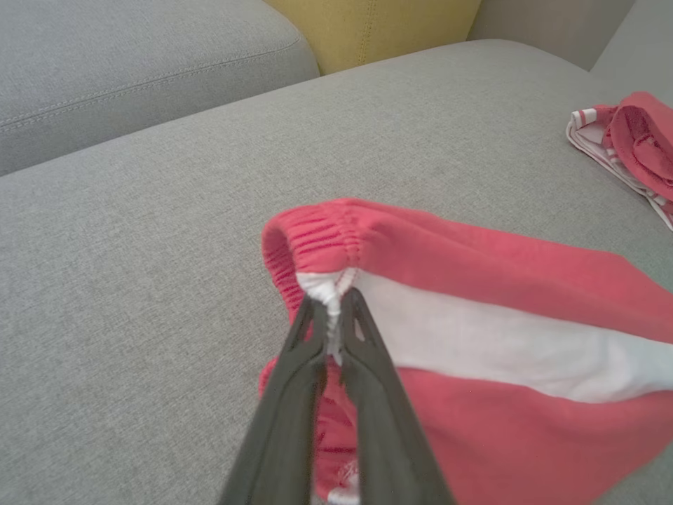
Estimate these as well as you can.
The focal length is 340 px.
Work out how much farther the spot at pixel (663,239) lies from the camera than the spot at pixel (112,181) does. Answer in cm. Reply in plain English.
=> 3.8 centimetres behind.
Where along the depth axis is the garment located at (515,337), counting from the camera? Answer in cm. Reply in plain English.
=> It's about 13.0 centimetres away.
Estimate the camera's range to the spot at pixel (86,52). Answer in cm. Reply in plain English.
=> Estimated at 39.9 centimetres.
